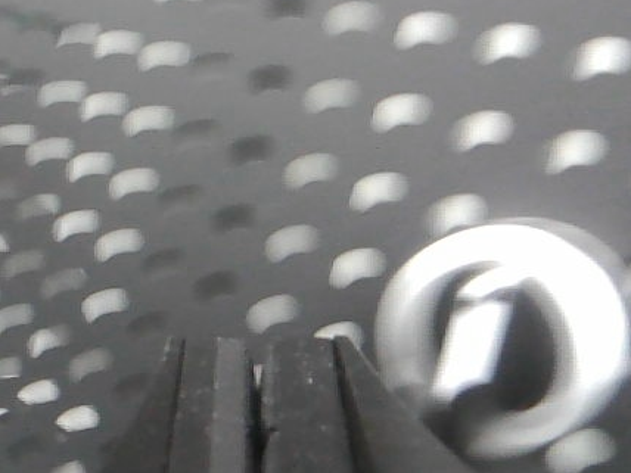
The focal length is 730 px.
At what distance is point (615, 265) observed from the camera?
0.430ft

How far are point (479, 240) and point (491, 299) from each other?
1.2 cm

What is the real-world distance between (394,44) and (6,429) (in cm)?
14.8

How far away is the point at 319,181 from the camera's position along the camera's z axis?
0.157 metres

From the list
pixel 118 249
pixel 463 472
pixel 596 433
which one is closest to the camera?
pixel 463 472

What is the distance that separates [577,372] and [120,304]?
107mm

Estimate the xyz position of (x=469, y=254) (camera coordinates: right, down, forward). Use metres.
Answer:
(0.027, 0.003, 0.134)

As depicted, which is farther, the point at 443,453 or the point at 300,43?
the point at 300,43

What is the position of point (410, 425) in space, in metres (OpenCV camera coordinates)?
(0.011, 0.022, 0.089)

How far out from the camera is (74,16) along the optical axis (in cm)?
18.7

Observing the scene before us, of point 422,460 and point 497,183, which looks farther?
point 497,183

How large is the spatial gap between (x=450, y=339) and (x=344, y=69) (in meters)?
0.060

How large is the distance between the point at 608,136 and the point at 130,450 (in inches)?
3.79

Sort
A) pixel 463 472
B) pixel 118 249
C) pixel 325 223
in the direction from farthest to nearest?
1. pixel 118 249
2. pixel 325 223
3. pixel 463 472

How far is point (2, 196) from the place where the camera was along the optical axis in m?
0.193

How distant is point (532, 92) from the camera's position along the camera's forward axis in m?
0.137

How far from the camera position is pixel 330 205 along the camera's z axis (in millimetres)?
156

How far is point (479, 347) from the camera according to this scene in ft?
0.414

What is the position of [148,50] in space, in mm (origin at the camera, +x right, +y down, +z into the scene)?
(-41, -46, 175)

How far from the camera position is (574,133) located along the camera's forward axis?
13.5 centimetres

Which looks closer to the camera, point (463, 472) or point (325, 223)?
point (463, 472)

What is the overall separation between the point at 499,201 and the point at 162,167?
7.9 cm

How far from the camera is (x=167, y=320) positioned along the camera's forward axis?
0.589 ft
